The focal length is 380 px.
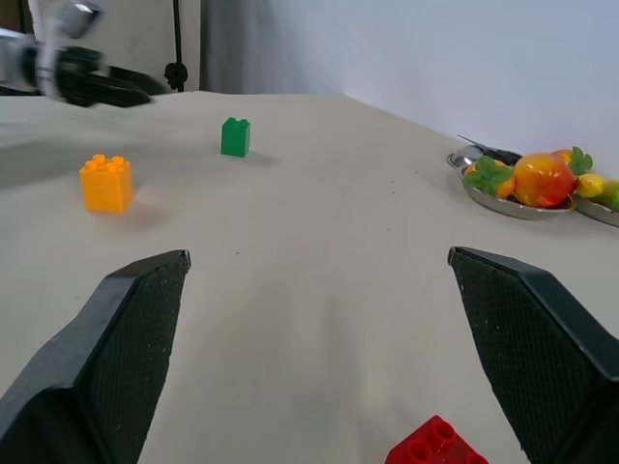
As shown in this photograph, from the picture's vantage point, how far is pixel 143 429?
72 millimetres

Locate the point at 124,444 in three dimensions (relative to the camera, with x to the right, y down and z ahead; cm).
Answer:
(-3.1, 3.7, 6.5)

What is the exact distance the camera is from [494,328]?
0.269 ft

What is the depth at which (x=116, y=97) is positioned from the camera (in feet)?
1.298

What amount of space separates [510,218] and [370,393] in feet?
1.083

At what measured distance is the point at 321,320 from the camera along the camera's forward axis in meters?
0.254

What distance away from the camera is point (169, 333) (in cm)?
9.0

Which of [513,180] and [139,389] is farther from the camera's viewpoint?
[513,180]

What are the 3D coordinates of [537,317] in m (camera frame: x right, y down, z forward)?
(0.042, 0.016, 0.068)

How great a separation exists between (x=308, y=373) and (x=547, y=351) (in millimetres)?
167

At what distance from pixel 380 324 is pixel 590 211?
393 millimetres

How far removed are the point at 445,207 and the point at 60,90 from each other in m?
0.433

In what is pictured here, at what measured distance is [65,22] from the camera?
37.0cm

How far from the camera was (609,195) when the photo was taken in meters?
0.489

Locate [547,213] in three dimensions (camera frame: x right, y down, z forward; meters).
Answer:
(0.287, -0.020, 0.444)

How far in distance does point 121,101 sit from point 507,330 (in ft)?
1.409

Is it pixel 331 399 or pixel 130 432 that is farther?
pixel 331 399

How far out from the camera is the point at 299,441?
0.182 m

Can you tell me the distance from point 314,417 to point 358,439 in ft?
0.078

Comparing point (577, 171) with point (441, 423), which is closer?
point (441, 423)

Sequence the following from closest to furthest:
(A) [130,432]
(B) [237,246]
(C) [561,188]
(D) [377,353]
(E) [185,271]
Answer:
(A) [130,432] → (E) [185,271] → (D) [377,353] → (B) [237,246] → (C) [561,188]

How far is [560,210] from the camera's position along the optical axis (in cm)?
44.4

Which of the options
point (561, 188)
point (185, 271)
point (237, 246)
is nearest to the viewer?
point (185, 271)
